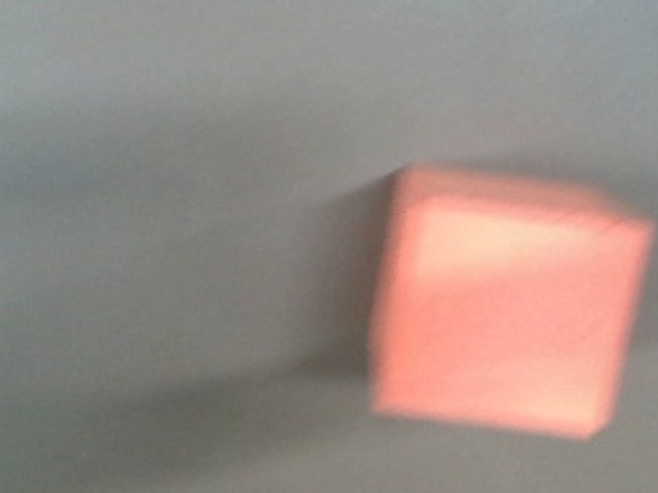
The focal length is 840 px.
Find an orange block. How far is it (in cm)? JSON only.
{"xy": [510, 289], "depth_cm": 22.3}
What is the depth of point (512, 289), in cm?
22.3
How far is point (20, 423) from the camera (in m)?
0.289
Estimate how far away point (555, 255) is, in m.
0.221
